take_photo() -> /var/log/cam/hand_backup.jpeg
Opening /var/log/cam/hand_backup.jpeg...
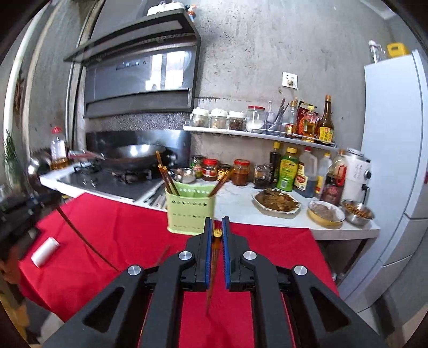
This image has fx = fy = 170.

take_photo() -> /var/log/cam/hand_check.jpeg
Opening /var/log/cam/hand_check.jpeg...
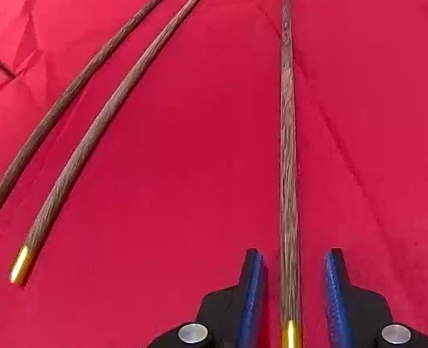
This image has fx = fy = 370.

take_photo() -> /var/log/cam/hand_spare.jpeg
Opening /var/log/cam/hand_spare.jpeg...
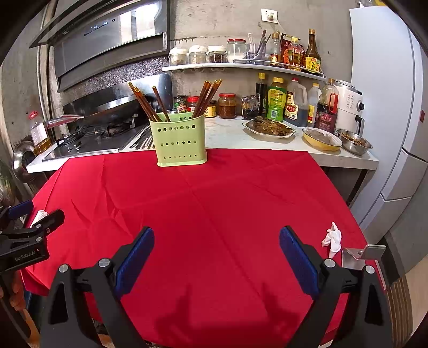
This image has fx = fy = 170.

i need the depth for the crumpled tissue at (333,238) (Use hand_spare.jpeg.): 219 mm
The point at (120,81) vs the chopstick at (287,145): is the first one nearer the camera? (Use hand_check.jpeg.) no
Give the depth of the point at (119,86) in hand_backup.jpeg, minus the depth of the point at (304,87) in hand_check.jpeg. 597 mm
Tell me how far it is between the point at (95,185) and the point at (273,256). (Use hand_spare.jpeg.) 473 mm
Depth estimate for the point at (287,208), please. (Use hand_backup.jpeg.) 624 mm
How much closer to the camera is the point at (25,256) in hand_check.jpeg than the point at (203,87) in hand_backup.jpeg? 655 mm
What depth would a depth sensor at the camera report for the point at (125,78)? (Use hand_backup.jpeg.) 762 mm
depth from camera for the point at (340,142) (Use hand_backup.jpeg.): 778 mm
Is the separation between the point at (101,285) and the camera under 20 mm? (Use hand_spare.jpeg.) no
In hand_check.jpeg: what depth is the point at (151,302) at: 133 mm
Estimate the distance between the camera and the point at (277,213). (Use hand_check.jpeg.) 146 mm
